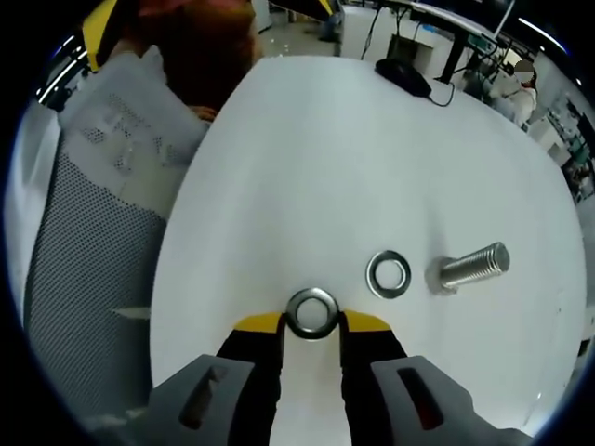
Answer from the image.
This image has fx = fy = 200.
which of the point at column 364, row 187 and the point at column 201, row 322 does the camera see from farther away the point at column 364, row 187
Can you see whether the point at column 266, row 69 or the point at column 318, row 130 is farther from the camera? the point at column 266, row 69
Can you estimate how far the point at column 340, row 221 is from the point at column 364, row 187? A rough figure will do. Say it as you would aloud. four centimetres
